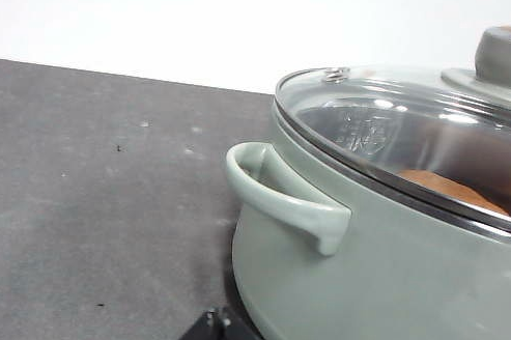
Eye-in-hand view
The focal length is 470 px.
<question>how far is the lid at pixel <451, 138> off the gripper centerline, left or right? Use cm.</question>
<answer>From here, 16.3 cm to the right.</answer>
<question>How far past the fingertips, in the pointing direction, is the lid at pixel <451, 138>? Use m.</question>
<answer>Approx. 0.217 m.</answer>
